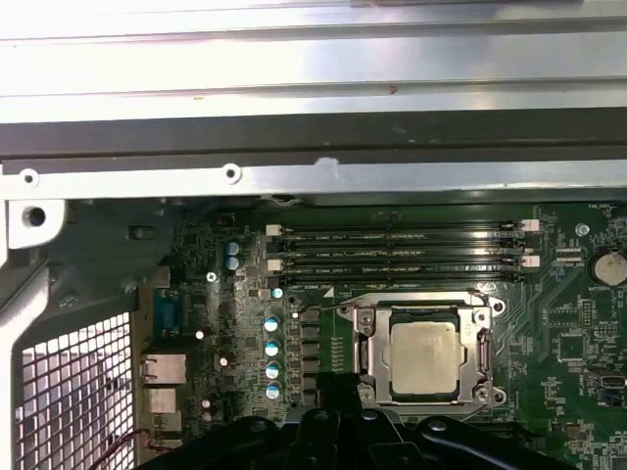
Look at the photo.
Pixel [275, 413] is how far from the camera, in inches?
That's 9.5 inches.

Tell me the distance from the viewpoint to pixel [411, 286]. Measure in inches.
I'd say 9.4 inches.

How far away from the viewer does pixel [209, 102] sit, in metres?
0.269 metres from the camera.

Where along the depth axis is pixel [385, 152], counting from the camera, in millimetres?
Looks like 91 millimetres.

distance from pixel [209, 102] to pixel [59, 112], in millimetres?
I'd say 105 millimetres.

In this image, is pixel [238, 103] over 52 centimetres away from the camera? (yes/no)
no

